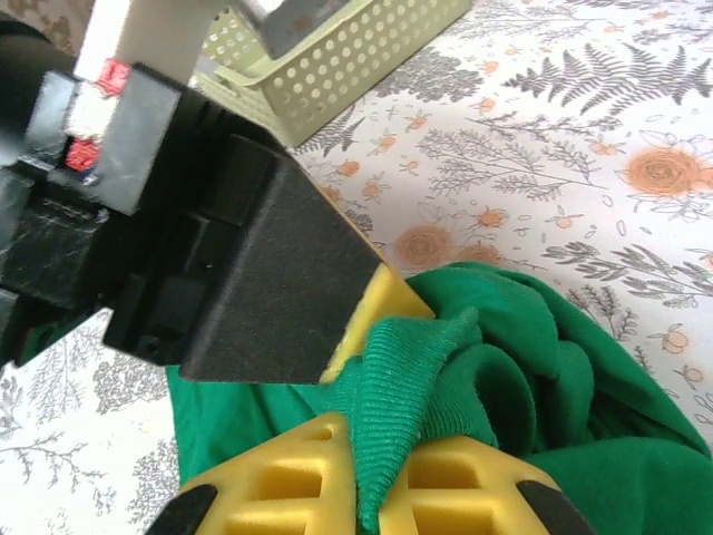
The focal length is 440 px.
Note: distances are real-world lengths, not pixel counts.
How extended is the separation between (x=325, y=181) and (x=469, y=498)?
351 mm

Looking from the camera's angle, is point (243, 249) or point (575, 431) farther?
point (575, 431)

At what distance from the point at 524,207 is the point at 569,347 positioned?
0.568 ft

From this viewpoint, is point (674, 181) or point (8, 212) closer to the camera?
point (8, 212)

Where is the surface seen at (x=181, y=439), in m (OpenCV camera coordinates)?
(-0.113, 0.109, 0.274)

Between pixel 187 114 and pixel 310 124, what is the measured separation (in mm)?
360

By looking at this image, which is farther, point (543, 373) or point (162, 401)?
point (162, 401)

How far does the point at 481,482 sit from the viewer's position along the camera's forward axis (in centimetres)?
6.4

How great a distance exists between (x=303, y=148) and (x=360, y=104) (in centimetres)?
7.6

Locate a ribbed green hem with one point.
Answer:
(399,385)

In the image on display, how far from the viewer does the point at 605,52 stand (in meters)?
0.384

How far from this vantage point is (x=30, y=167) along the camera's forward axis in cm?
7.4

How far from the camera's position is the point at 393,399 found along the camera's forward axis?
7.5cm

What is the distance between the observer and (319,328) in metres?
0.108

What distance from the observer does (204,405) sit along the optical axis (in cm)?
26.2

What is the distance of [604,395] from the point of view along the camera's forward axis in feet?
0.595

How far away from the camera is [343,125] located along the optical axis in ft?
1.409

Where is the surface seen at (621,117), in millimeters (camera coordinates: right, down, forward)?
(204, -117, 336)
